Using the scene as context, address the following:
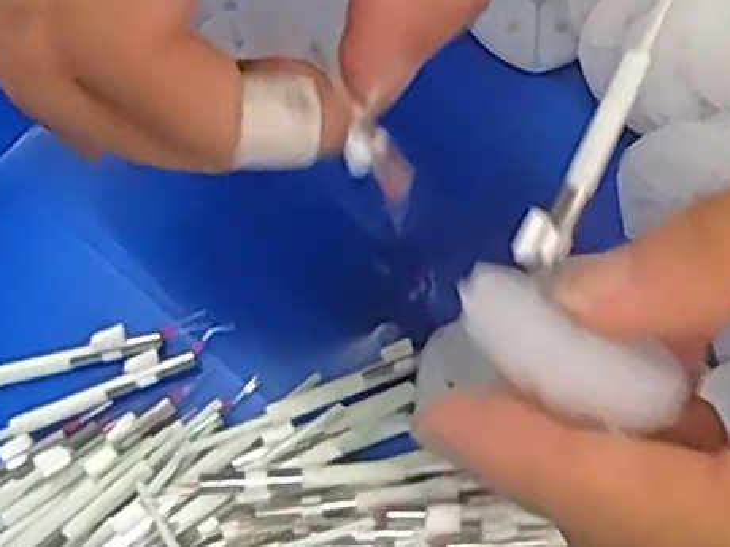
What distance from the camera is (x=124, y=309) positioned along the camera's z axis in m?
0.265

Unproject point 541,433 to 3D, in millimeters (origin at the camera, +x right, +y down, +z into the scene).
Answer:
(27, 24, 154)

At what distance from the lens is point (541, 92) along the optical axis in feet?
0.888

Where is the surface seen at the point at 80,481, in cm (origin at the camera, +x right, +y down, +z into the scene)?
(-6.8, 4.9, 25.2)

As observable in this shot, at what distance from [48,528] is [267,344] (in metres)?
0.066

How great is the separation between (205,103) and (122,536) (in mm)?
113

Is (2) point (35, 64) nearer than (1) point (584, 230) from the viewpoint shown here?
Yes

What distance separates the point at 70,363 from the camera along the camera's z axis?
10.36 inches

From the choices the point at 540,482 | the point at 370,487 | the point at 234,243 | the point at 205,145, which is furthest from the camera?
the point at 234,243

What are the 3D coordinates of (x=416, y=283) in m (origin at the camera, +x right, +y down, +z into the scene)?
(0.013, 0.002, 0.261)

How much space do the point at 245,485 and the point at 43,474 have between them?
0.052 m

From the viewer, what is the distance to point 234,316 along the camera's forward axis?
0.265 meters

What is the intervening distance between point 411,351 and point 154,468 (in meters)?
0.067

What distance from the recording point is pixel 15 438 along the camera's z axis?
259 millimetres

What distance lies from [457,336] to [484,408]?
0.090 m

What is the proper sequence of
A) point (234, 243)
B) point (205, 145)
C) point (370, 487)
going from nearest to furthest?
1. point (205, 145)
2. point (370, 487)
3. point (234, 243)

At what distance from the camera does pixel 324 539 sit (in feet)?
0.776

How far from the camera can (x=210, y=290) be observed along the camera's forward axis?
0.874 feet

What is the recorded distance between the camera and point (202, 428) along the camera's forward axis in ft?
0.820

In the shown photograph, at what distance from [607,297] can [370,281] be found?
109 millimetres

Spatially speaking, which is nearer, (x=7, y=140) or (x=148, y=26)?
(x=148, y=26)

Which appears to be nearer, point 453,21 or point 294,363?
point 453,21

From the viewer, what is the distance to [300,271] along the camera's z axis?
0.879 feet
